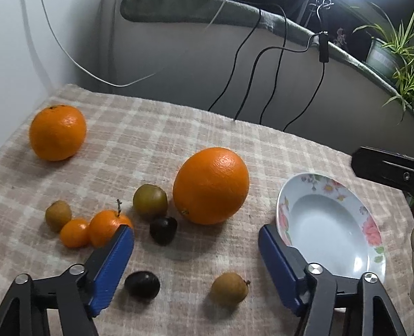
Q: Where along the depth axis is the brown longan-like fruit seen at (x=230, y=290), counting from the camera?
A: 5.3 inches
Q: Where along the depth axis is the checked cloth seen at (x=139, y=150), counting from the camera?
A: 9.6 inches
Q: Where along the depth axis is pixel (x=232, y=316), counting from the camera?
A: 5.4 inches
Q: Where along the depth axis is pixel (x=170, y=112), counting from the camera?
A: 12.3 inches
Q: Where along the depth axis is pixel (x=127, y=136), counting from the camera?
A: 10.0 inches
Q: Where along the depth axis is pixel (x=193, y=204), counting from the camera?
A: 6.5 inches
